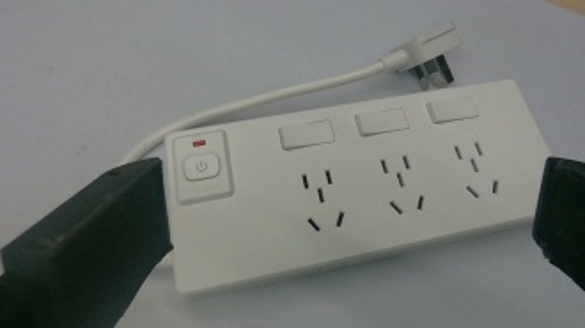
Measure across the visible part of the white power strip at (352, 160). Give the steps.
Physical size ≈ 8.5 cm
Opposite edges: (343, 105), (368, 256)
Size in pixels = √((368 − 343)² + (256 − 105)²) = 153 px
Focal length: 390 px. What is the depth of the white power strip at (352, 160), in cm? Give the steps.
Distance from the camera = focal length × physical size ÷ size in pixels = 390 × 8.5 ÷ 153 = 21.7 cm
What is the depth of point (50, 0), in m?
0.28
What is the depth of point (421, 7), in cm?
29.3
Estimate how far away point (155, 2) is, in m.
0.28
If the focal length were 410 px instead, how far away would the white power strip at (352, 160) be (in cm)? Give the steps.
Distance from the camera = focal length × physical size ÷ size in pixels = 410 × 8.5 ÷ 153 = 22.8 cm
